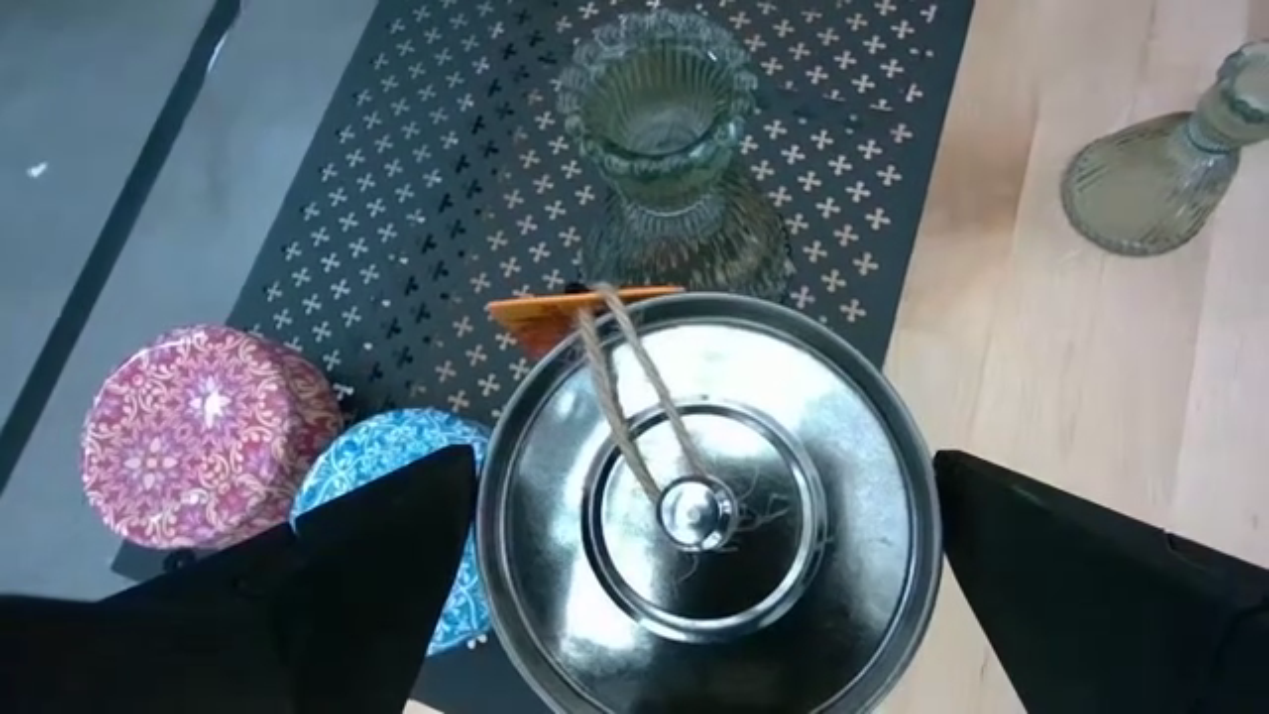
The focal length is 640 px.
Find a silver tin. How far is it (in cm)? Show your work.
Location: (728, 597)
Opposite edges: (480, 503), (934, 503)
Apparent span = 934 − 480 = 454 px
Physical span ≈ 6.9 cm
Depth = focal length × physical span / apparent span = 640 × 6.9 / 454 = 9.7 cm
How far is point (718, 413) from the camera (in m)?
0.100
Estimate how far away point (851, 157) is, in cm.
21.6
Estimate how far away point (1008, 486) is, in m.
0.088
